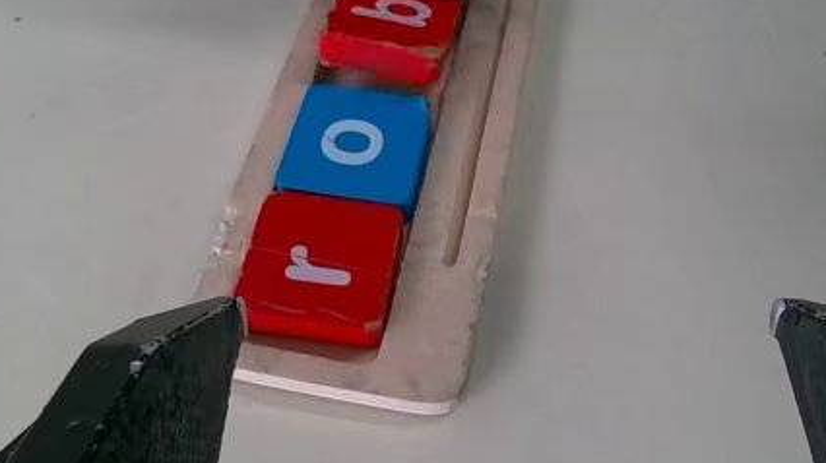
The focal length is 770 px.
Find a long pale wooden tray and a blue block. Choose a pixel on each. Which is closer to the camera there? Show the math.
Long pale wooden tray: pixel (419, 370), depth ≈ 15.3 cm
Blue block: pixel (357, 144), depth ≈ 17.4 cm
Compare the depths: 15.3 < 17.4
Answer: long pale wooden tray
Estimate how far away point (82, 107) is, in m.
0.190
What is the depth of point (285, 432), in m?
0.151
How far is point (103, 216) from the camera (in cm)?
17.4
